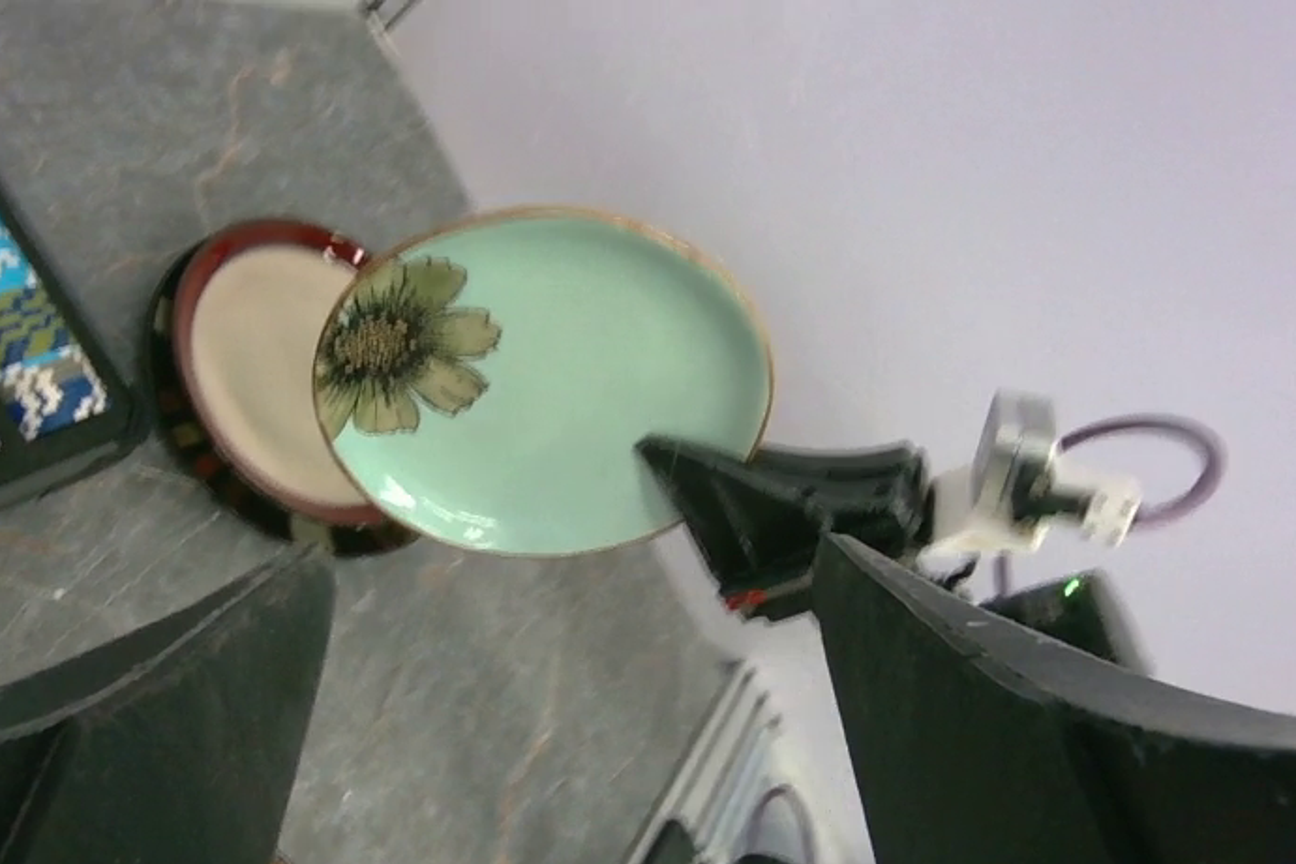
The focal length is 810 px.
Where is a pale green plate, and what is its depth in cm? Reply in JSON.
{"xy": [539, 338], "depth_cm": 35.0}
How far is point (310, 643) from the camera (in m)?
0.133
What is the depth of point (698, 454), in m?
0.381
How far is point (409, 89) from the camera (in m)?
0.727
